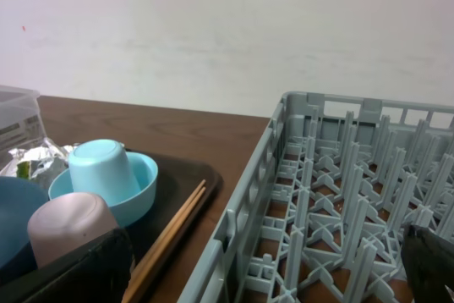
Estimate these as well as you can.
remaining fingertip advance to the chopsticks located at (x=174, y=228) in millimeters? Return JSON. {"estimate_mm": 169}
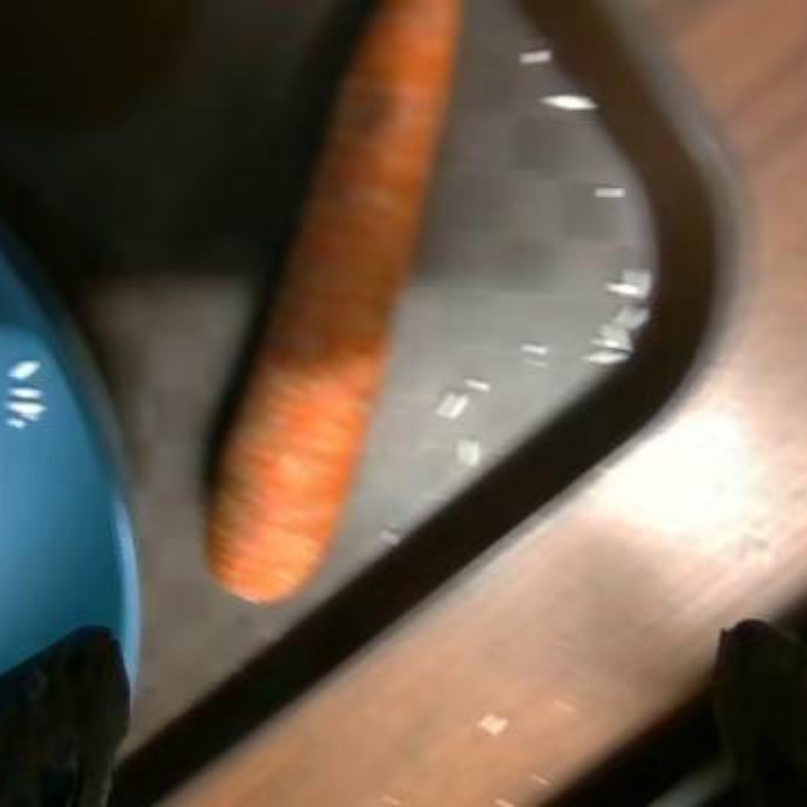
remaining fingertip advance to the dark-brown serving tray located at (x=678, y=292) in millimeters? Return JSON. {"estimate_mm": 82}
